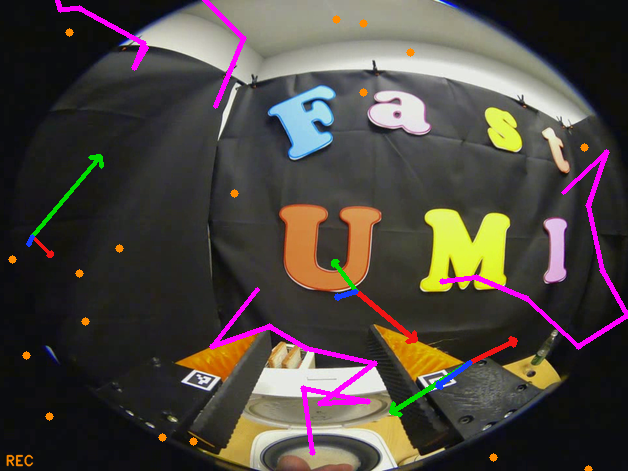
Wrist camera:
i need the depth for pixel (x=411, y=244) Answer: around 56.7 centimetres
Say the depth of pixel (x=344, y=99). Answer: around 61.2 centimetres
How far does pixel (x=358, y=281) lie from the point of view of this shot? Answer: around 59.5 centimetres
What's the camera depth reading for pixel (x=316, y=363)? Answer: around 58.2 centimetres
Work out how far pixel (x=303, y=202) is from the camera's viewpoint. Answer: around 64.8 centimetres
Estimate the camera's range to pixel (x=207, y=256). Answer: around 64.1 centimetres
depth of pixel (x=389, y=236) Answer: around 58.4 centimetres
